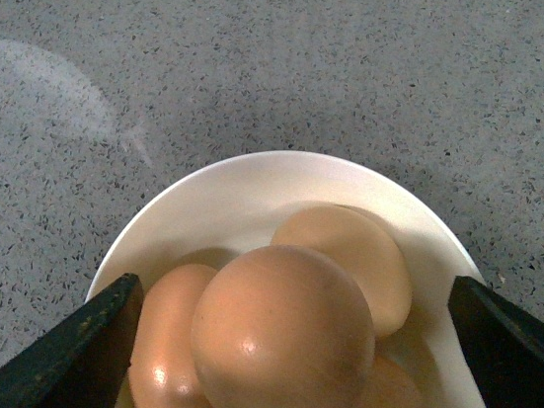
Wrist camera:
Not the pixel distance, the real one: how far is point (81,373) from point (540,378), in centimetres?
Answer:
8.5
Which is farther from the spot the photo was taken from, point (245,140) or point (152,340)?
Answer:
point (245,140)
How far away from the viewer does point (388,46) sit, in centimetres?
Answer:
22.0
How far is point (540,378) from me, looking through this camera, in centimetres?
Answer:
7.5
